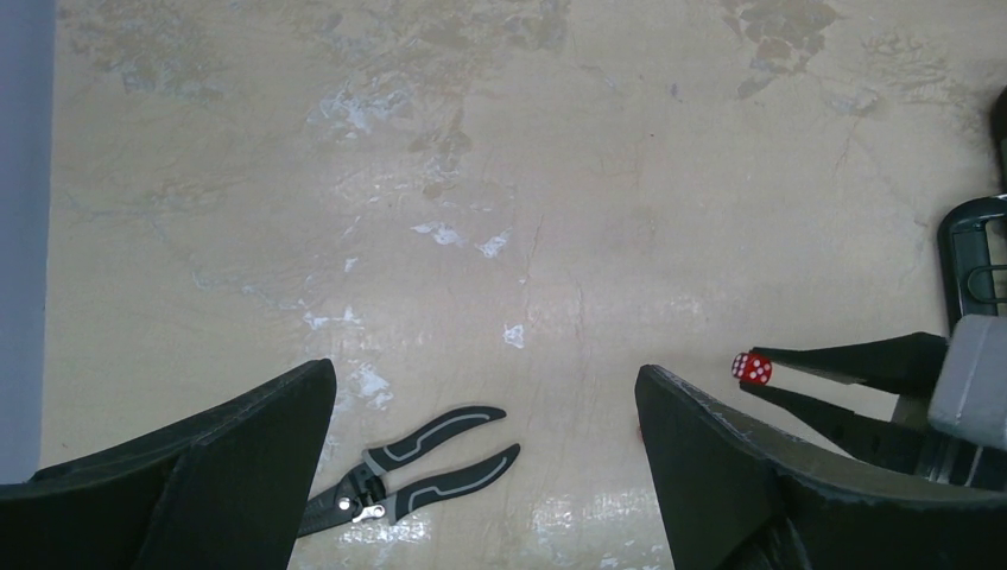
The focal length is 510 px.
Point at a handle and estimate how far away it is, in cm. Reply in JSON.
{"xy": [386, 457], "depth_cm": 36.1}
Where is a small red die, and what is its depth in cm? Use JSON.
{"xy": [753, 367], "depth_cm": 31.6}
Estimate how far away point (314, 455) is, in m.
0.131
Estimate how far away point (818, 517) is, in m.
0.062
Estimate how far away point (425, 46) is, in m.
0.401
